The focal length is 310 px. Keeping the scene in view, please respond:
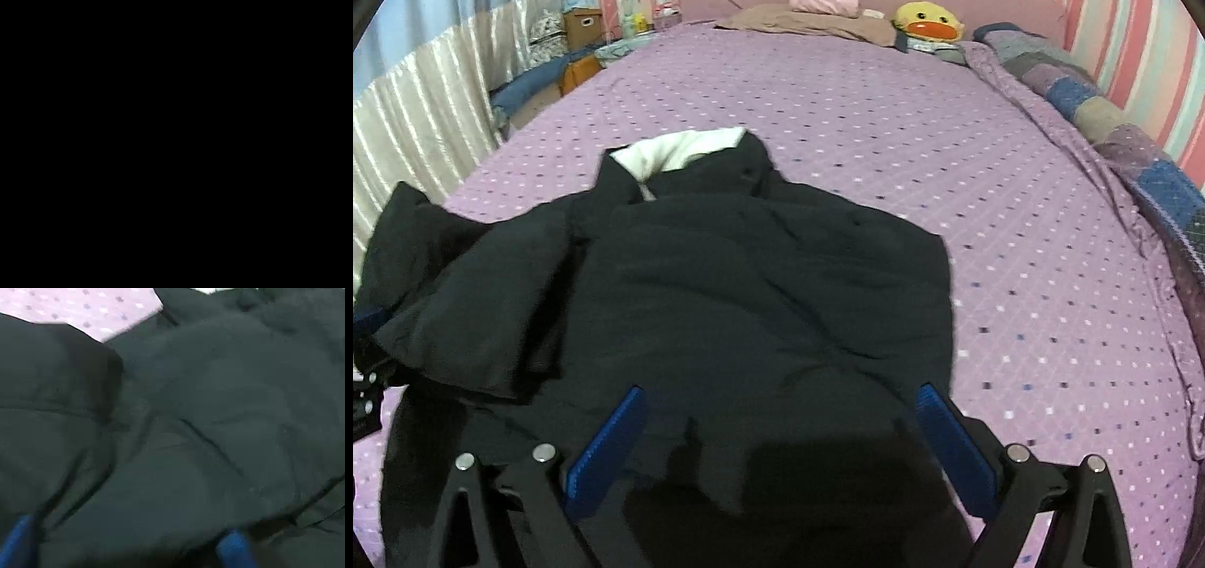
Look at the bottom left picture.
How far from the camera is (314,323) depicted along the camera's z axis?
209 millimetres

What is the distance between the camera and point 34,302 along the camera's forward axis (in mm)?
450

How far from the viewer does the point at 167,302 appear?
0.295m

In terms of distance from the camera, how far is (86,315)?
0.400 m

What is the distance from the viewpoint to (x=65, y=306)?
0.423m

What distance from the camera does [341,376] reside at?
180 millimetres

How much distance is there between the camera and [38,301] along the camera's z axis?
1.470 feet
